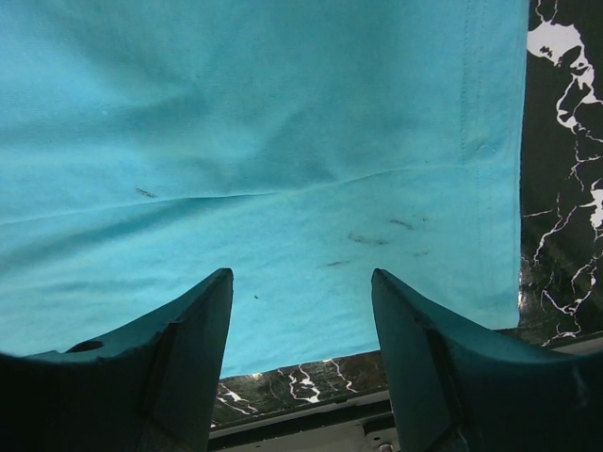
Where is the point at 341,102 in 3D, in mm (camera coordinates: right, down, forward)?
(16, -58, 167)

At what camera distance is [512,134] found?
0.178 metres

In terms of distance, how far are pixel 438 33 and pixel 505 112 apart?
50mm

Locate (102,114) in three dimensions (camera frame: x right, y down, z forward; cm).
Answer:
(-9.2, -5.2, 16.5)

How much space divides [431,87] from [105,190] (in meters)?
0.166

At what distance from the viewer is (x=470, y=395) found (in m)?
0.062

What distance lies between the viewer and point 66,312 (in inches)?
9.70

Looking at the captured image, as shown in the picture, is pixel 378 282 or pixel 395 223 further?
pixel 395 223

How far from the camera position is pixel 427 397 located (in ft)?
0.276

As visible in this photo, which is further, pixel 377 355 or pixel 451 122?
pixel 377 355

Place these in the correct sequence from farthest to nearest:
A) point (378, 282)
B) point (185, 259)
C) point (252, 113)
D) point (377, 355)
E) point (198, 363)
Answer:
1. point (377, 355)
2. point (185, 259)
3. point (252, 113)
4. point (378, 282)
5. point (198, 363)

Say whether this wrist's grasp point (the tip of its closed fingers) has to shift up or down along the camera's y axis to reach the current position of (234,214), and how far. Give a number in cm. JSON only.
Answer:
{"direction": "up", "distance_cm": 2.8}

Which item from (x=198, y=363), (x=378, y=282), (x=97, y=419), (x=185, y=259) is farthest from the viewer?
(x=185, y=259)

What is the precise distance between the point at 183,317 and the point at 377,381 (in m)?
0.258

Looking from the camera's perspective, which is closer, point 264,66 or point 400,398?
point 400,398

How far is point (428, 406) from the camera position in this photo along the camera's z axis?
0.274 ft

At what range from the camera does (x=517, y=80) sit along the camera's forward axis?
0.163m

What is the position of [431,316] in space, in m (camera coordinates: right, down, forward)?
(0.032, 0.022, 0.094)

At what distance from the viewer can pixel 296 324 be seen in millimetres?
260

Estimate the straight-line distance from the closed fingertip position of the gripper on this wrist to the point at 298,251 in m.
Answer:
0.072

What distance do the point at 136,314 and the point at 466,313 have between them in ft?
0.752

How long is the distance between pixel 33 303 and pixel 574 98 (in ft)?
1.091

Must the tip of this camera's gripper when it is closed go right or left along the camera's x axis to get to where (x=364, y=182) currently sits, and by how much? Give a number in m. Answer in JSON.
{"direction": "right", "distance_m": 0.033}

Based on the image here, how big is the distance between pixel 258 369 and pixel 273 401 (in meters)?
0.053

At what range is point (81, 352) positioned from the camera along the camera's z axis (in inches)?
2.70

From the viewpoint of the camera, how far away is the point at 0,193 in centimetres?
18.7

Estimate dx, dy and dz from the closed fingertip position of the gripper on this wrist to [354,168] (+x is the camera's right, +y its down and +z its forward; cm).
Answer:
(2.7, -5.1, 3.8)
